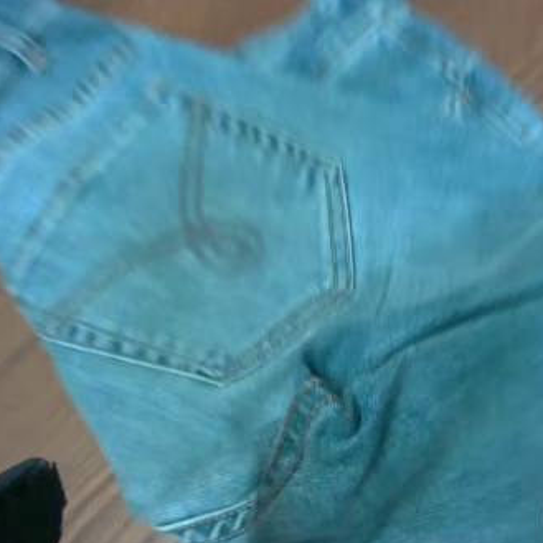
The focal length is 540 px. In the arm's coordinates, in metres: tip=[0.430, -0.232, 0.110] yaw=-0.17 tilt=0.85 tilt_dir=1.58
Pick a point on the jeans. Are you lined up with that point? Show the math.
Jeans: at (370, 314)
Spot straight below the gripper: (366, 508)
Offset right in the image ~ 0.005 m
Offset up in the image ~ 0.078 m
Image right, in the arm's axes = (cos(yaw), sin(yaw)) = (cos(-0.17), sin(-0.17)) = (0.986, -0.169)
Image up, in the arm's axes = (-sin(yaw), cos(yaw)) = (0.169, 0.986)
Move = offset right * image right + offset up * image up = 0.005 * (0.986, -0.169) + 0.078 * (0.169, 0.986) = (0.018, 0.076) m
New position = tip + move = (0.430, -0.232) + (0.018, 0.076) = (0.448, -0.156) m
Distance to move = sqrt(0.018**2 + 0.076**2) = 0.078 m
Lined up (within 0.02 m)? 0.078 >= 0.02, so no
